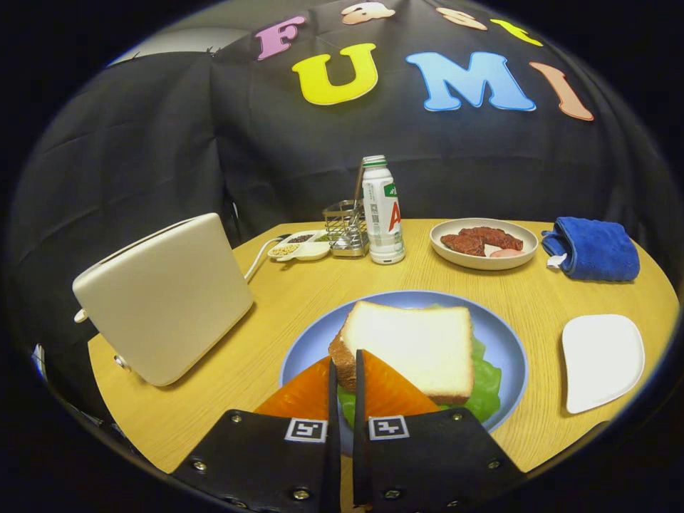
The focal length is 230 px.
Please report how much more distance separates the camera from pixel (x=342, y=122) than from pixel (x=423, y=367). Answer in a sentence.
The difference in camera distance, pixel (x=342, y=122) minus pixel (x=423, y=367), is 52.8 centimetres.

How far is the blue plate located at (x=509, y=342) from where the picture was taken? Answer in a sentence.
Measured from the camera, the blue plate located at (x=509, y=342) is 14.9 centimetres away.

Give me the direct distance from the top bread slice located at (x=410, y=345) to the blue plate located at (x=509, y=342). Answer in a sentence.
In the real scene, the top bread slice located at (x=410, y=345) and the blue plate located at (x=509, y=342) are separated by 9.4 centimetres, point to point.

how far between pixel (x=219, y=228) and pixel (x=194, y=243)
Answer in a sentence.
From pixel (x=219, y=228) to pixel (x=194, y=243) it is 4.7 centimetres.

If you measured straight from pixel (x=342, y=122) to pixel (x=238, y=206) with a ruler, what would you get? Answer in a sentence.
As the crow flies, pixel (x=342, y=122) to pixel (x=238, y=206) is 66.0 centimetres.

